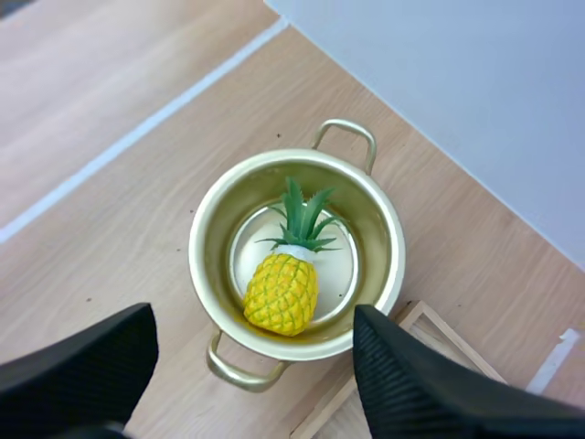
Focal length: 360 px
Prompt: From the camera, how far is point (534, 258)? (Unit: cm) Number only.
Response: 31.8

Prompt: What's the camera's distance to the pineapple @ (281, 293)? (Unit: cm) Number only.
Response: 23.4

Prompt: Which object, point (31, 251) or point (394, 252), has more distance to the camera?
Response: point (31, 251)

Prompt: Is point (526, 160) or is the pot @ (197, 246) the farther one from the camera?
Response: point (526, 160)

